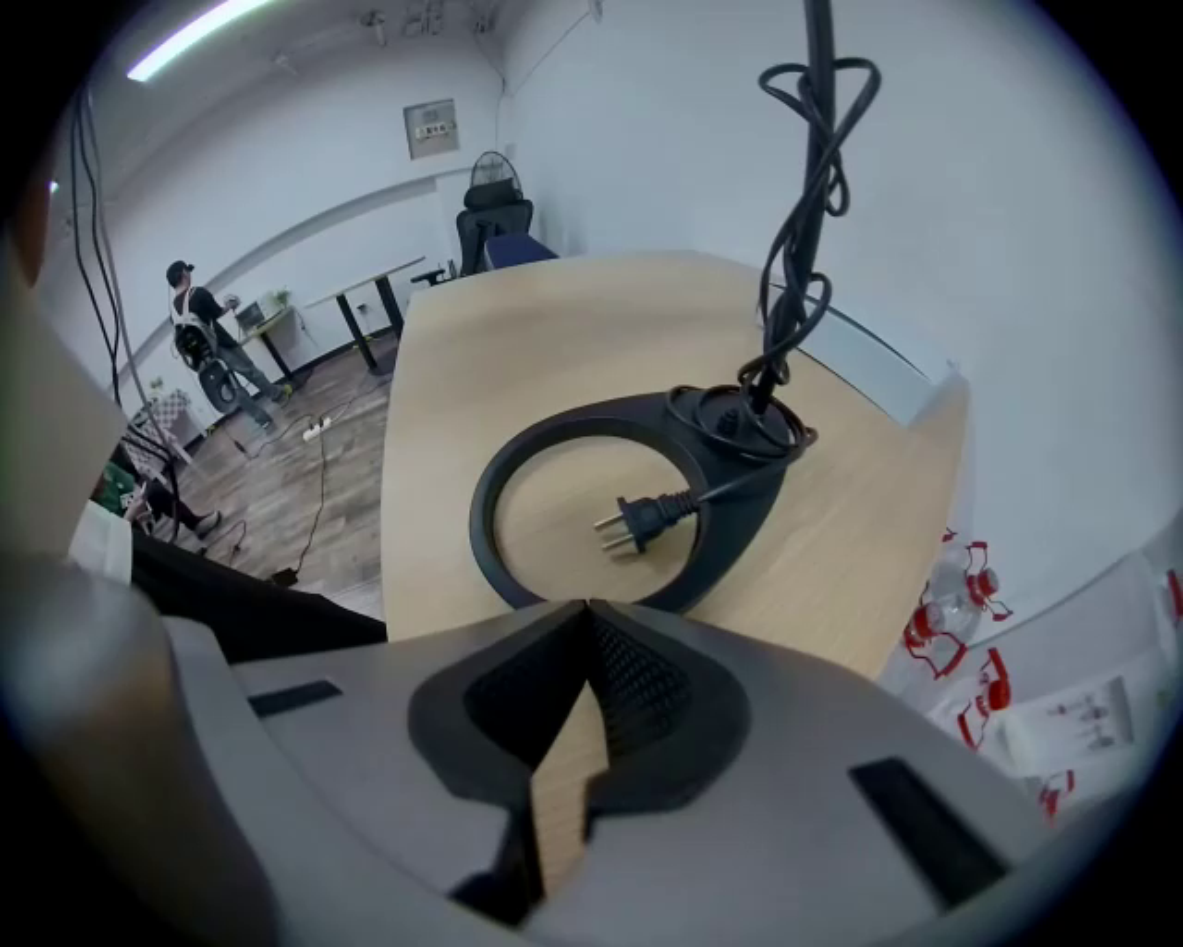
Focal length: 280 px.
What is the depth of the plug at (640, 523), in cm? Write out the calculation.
Physical span: about 4.5 cm
Edges: (596, 528), (682, 519)
Span in the image = sqrt((682 - 596)^2 + (528 - 519)^2) = 86 px
Distance = focal length * physical span / span in the image = 280 * 4.5 / 86 = 14.7 cm
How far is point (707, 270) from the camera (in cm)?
59.4
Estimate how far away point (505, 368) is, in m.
0.272
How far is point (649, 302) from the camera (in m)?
0.399
